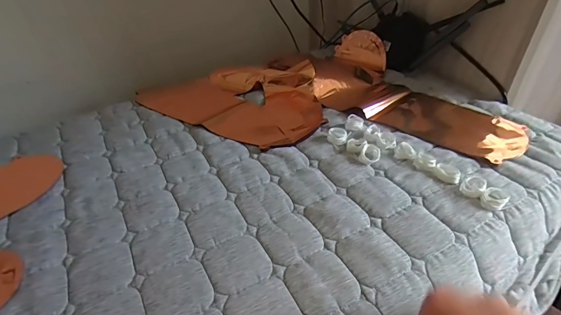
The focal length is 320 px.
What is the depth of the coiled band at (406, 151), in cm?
46.7
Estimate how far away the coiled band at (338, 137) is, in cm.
50.0
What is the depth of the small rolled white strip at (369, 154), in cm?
46.5
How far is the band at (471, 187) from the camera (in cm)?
40.5
